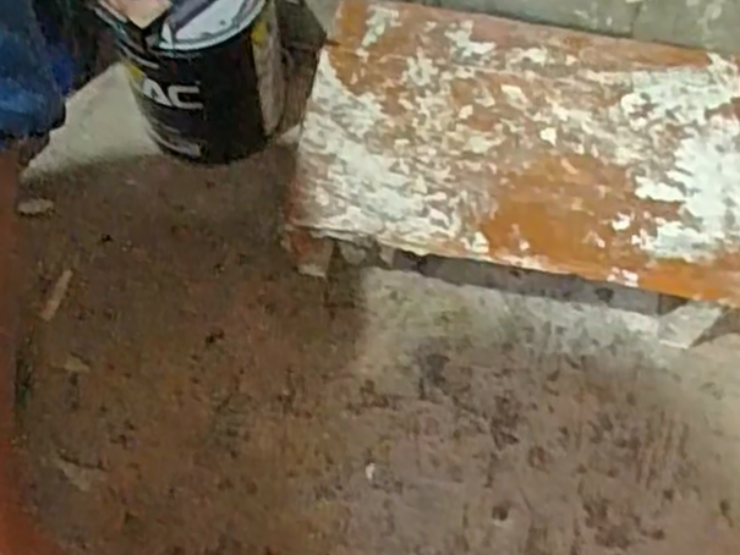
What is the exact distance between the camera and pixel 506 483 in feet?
1.886

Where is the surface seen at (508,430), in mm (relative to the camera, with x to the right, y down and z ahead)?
(87, 98, 591)

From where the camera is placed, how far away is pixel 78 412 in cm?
59.4

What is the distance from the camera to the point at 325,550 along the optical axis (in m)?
0.557

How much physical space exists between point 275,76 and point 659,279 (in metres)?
0.290

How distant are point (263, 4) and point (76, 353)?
0.856 ft

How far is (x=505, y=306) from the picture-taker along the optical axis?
24.68 inches

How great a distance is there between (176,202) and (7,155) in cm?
37.3

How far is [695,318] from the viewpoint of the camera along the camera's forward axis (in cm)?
57.4

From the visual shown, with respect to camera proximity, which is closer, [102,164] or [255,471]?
[255,471]

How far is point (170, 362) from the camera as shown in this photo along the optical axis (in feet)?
1.998

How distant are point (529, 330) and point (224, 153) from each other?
24.3cm

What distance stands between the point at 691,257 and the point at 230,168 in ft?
1.050

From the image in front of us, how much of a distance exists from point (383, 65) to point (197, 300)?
20.1cm

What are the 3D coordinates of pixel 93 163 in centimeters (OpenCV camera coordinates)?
(-20.5, -8.5, 67.2)

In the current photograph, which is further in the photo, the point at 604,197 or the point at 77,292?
the point at 77,292

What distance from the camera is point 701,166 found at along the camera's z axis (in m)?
0.573

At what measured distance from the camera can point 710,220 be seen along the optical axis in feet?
1.832

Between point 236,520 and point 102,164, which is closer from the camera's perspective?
point 236,520

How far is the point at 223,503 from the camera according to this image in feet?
1.869

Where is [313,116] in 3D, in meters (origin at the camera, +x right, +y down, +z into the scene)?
(-0.036, -0.101, 0.580)
